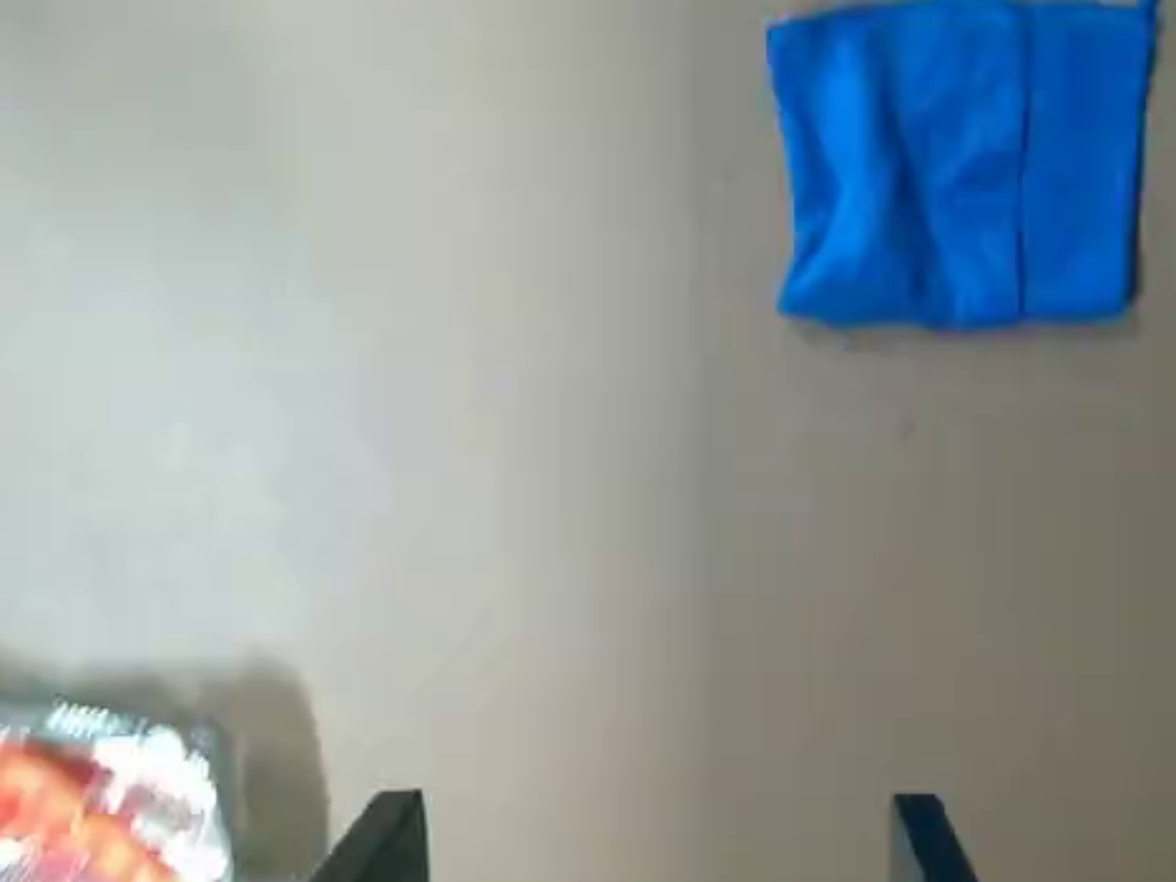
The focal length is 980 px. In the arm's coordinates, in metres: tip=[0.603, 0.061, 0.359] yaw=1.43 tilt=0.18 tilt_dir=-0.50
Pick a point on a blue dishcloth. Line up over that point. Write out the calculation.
Blue dishcloth: at (961, 131)
Spot straight below the gripper: (744, 390)
Error right in the picture ≈ 0.100 m
Error up in the picture ≈ 0.123 m
Picture right, in the arm's axes = (cos(yaw), sin(yaw)) = (cos(1.43), sin(1.43)) = (0.140, 0.990)
Picture up, in the arm's axes = (-sin(yaw), cos(yaw)) = (-0.990, 0.140)
Move = error right · picture right + error up · picture up = 0.100 · (0.140, 0.990) + 0.123 · (-0.990, 0.140) = (-0.108, 0.116) m
Goal = tip + move = (0.603, 0.061) + (-0.108, 0.116) = (0.495, 0.177) m
Distance to move = √((-0.108)² + 0.116²) = 0.158 m
Already lined up (within 0.02 m)? 0.158 ≥ 0.02, so no
